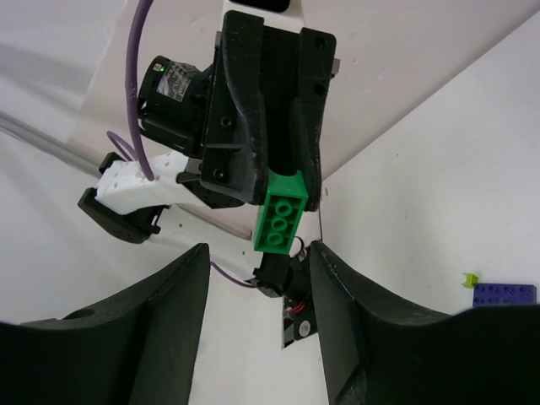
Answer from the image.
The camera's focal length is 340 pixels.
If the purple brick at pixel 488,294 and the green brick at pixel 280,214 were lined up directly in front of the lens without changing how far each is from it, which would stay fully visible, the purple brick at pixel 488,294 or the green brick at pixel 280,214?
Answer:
The green brick.
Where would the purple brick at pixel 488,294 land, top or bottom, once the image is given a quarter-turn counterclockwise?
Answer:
Top.
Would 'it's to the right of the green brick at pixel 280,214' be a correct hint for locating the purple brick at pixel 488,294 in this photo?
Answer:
Yes.
